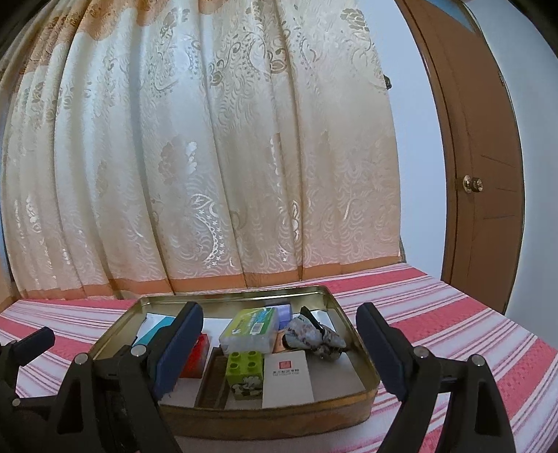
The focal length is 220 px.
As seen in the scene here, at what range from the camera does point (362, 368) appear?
0.550 ft

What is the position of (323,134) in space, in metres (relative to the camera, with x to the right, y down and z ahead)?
(0.081, -0.169, 0.382)

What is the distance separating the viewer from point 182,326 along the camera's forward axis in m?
0.082

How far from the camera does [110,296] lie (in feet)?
1.259

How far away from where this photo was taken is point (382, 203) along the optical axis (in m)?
0.438

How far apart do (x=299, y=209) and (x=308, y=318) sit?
23.7 centimetres

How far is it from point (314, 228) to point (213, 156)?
22.9 cm

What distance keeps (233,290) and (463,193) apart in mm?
766

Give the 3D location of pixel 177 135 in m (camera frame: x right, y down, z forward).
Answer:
(-0.184, -0.170, 0.355)

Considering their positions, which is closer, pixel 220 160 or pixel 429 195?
pixel 220 160

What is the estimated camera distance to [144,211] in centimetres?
37.9

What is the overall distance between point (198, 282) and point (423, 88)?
2.731 ft

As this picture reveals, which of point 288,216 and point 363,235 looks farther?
point 363,235

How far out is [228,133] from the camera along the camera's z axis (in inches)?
15.81

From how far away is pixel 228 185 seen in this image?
414mm

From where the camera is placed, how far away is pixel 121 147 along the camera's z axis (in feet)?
1.088

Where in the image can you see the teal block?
(154, 330)

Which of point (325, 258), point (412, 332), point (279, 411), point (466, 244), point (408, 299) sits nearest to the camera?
point (279, 411)
